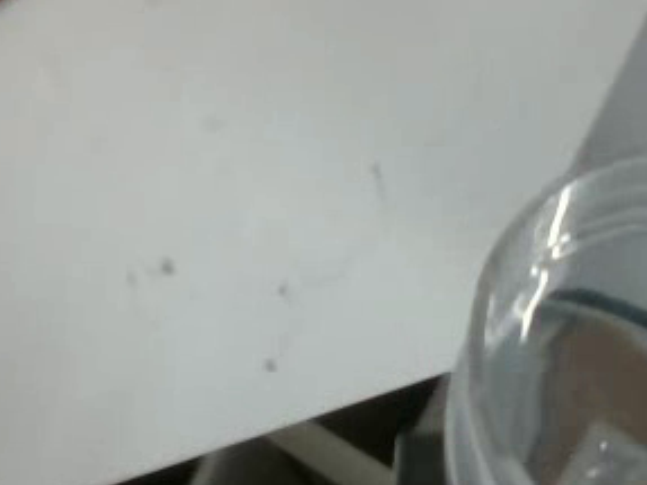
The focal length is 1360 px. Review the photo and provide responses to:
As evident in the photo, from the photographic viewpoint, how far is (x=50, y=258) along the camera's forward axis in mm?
465

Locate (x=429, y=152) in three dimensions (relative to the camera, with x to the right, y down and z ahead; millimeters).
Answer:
(52, -44, 671)

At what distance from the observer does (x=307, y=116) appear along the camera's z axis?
0.556 m

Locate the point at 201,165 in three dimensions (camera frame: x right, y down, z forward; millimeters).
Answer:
(-45, -28, 511)

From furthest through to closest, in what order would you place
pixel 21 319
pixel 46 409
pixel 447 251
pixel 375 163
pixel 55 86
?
pixel 447 251 > pixel 375 163 > pixel 46 409 > pixel 21 319 > pixel 55 86

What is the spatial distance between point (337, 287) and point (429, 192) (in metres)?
0.075

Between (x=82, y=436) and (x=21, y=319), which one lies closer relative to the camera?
(x=21, y=319)

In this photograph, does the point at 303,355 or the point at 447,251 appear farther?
the point at 447,251

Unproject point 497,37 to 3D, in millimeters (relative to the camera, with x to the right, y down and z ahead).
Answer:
(85, -100, 670)

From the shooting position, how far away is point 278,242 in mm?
590

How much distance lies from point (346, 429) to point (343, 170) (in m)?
0.979

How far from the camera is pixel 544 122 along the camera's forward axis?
781mm

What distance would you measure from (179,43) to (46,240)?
0.078 m

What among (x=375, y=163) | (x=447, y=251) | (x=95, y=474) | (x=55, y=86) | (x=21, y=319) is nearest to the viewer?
(x=55, y=86)

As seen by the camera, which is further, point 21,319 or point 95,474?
point 95,474

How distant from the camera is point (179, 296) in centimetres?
54.5

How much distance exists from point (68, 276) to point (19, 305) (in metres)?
0.022

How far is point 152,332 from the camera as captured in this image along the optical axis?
0.542 metres

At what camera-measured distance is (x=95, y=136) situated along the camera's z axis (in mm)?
452

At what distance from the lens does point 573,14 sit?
0.737 metres

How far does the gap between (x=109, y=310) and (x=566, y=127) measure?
393mm

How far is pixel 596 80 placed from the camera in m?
0.817

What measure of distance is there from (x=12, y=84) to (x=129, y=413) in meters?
0.191
